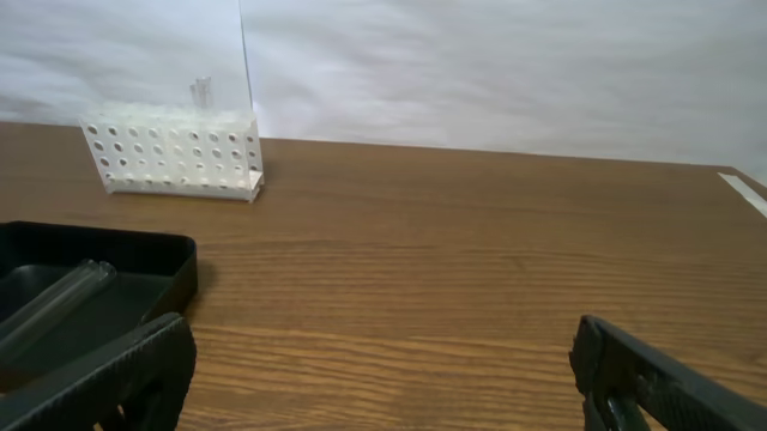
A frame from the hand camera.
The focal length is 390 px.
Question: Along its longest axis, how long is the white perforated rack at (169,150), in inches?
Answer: 7.5

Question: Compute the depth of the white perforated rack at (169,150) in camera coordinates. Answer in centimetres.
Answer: 43.9

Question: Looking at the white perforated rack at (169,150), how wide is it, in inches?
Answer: 4.0

